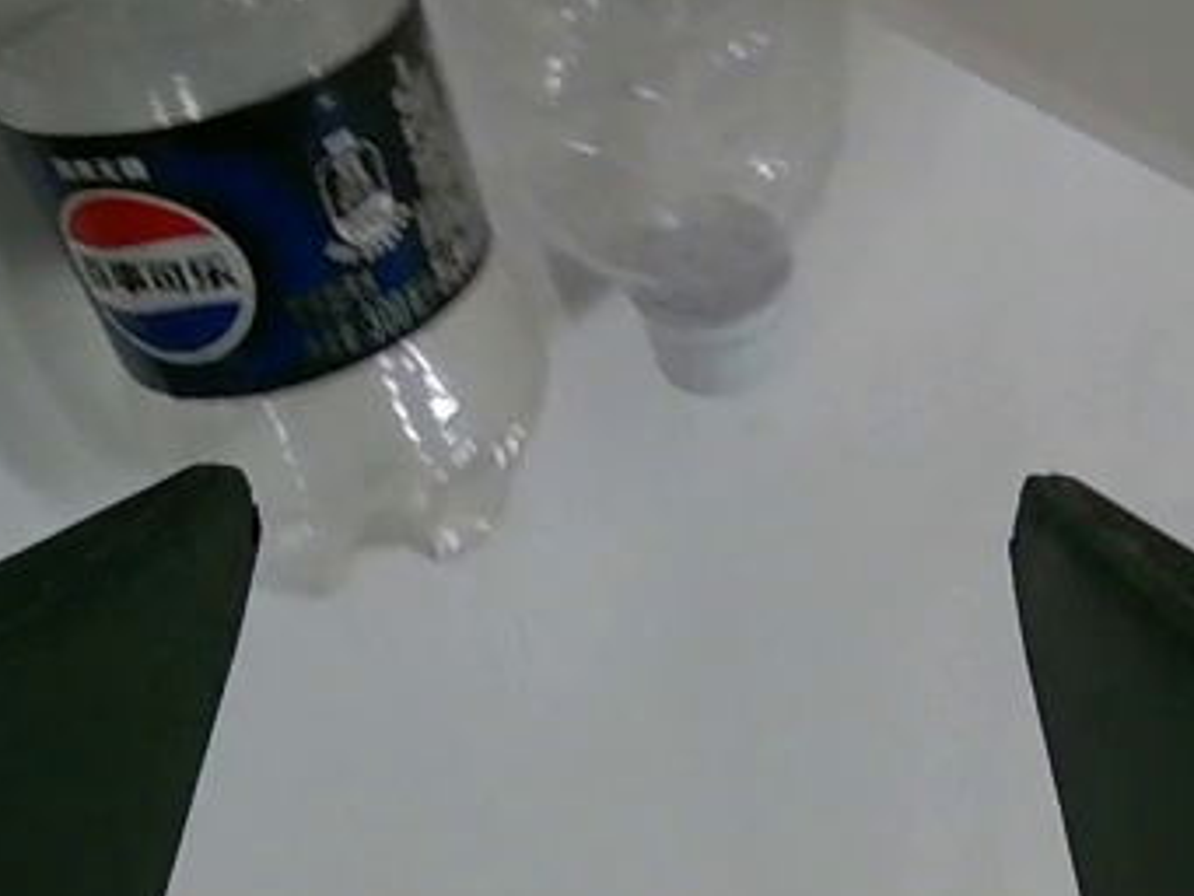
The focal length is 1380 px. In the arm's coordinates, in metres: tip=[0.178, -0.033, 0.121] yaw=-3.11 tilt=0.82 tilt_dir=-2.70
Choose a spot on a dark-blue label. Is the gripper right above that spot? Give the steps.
Dark-blue label: pixel (246, 243)
Where the gripper would land: (350, 309)
Error right in the image ≈ -0.012 m
Error up in the image ≈ 0.012 m
Image right, in the arm's axes = (cos(yaw), sin(yaw)) = (cos(-3.11), sin(-3.11)) = (-1.000, -0.032)
Image up, in the arm's axes = (-sin(yaw), cos(yaw)) = (0.032, -1.000)
Move = error right * image right + error up * image up = -0.012 * (-1.000, -0.032) + 0.012 * (0.032, -1.000) = (0.012, -0.012) m
Goal = tip + move = (0.178, -0.033) + (0.012, -0.012) = (0.190, -0.045) m
Length of the move = sqrt(0.012^2 + (-0.012)^2) = 0.017 m
Lined up (within 0.02 m)? 0.017 < 0.02, so yes
